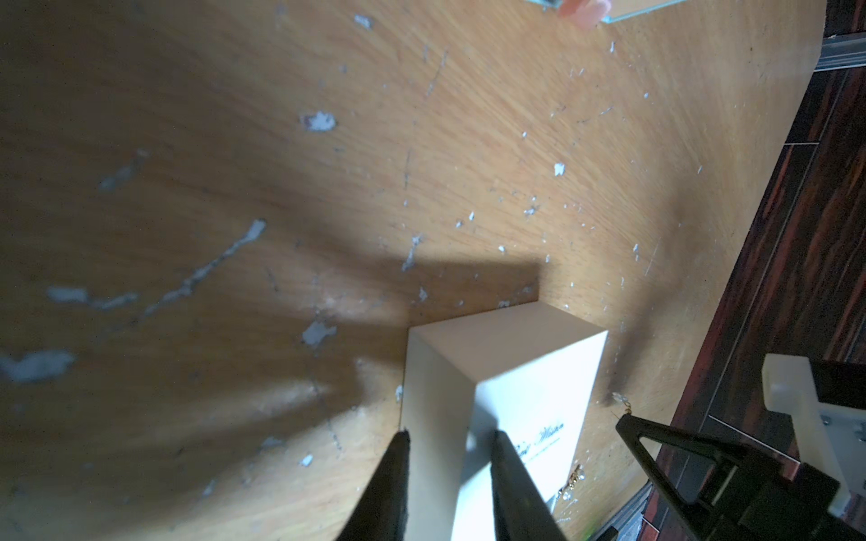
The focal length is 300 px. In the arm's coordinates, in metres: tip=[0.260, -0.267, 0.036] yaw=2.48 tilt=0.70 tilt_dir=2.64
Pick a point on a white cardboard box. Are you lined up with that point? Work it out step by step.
White cardboard box: pixel (500, 369)
Where the gripper would land if lowered straight down: (439, 443)
Offset right in the picture ≈ 0.015 m
Offset up in the picture ≈ 0.024 m
Picture right, in the arm's axes = (cos(yaw), sin(yaw)) = (cos(2.48), sin(2.48)) = (-0.789, 0.614)
Picture up, in the arm's axes = (-sin(yaw), cos(yaw)) = (-0.614, -0.789)
Move = offset right × picture right + offset up × picture up = 0.015 × (-0.789, 0.614) + 0.024 × (-0.614, -0.789) = (-0.027, -0.010) m
Target = tip + move = (0.260, -0.267) + (-0.027, -0.010) = (0.233, -0.277) m
Length of the move = √((-0.027)² + (-0.010)²) = 0.029 m
Lined up (within 0.02 m)? 0.029 ≥ 0.02, so no
